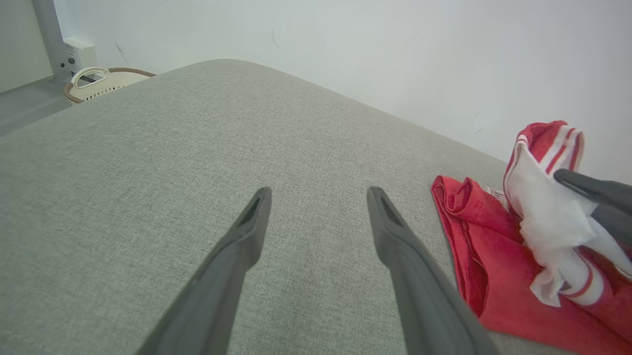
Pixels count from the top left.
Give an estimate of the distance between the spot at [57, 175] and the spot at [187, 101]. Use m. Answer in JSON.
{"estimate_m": 0.143}
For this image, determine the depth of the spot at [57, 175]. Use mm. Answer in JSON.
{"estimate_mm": 169}
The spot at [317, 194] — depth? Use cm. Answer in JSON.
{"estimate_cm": 21.2}
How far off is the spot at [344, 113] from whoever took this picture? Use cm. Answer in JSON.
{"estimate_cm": 36.0}
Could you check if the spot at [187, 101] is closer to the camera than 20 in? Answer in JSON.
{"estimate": true}
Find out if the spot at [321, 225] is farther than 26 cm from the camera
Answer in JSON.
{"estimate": false}
